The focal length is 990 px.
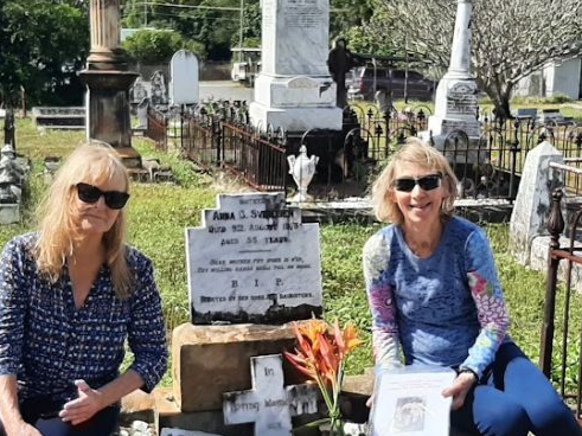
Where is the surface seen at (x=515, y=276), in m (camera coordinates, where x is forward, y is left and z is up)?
(7.21, -1.65, -0.43)

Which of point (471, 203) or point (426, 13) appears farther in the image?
point (426, 13)

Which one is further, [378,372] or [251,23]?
[251,23]

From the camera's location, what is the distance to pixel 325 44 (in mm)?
12565

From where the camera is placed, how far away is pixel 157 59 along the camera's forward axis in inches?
1786

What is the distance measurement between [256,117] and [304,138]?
265cm

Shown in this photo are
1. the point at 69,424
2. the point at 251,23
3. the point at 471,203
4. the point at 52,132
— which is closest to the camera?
the point at 69,424

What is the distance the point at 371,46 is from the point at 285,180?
3912 cm

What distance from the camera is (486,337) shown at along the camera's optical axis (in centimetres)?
357

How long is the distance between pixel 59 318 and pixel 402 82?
42.9 meters

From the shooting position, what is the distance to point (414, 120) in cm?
1789

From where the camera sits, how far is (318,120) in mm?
12468

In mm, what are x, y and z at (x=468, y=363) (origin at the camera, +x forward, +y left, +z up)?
(3544, -644, -526)

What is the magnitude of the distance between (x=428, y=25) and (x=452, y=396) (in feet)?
92.3

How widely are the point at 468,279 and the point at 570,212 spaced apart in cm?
516

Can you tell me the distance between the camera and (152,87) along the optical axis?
28.0 metres

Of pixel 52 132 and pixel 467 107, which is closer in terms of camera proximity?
pixel 467 107

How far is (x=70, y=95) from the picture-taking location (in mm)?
32190

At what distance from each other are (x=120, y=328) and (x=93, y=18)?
10.0 metres

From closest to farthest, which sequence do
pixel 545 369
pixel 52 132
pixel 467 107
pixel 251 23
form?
pixel 545 369
pixel 467 107
pixel 52 132
pixel 251 23

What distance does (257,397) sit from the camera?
3755 mm

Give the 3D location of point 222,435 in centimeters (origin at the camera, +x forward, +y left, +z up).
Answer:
(390, 27, -86)

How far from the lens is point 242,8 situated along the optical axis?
49.3 meters
